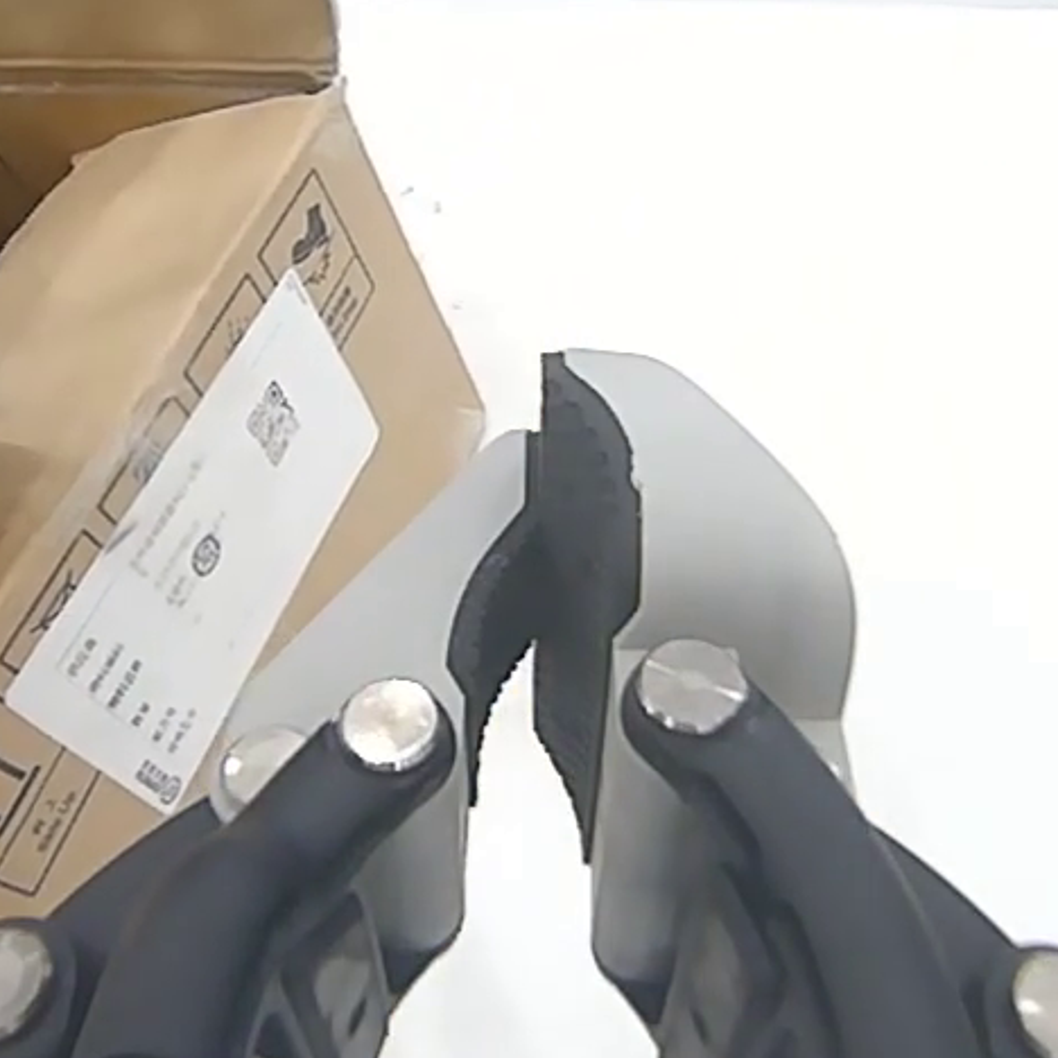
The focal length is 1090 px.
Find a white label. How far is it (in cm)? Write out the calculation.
Position in the image: (136, 677)
Endpoints: (83, 760), (346, 364)
Size in pixels = sqrt((346 - 83)^2 + (760 - 364)^2) = 475 px
Actual size ≈ 12.6 cm
Depth = focal length * actual size / size in pixels = 1090 * 12.6 / 475 = 28.9 cm
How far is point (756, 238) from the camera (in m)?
0.45
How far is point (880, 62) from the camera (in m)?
0.49
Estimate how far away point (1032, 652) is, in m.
0.33
